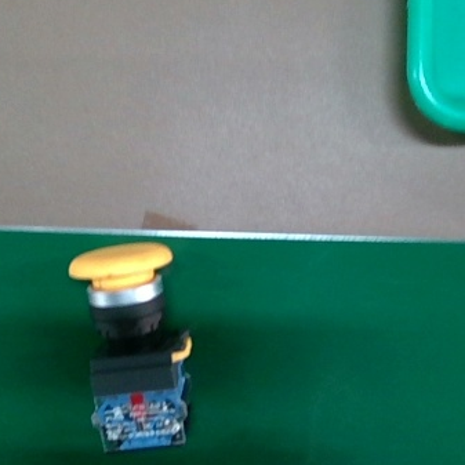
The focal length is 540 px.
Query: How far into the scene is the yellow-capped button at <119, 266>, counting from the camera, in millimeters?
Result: About 195 millimeters
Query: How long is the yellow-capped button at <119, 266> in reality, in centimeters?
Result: About 3.9 centimeters
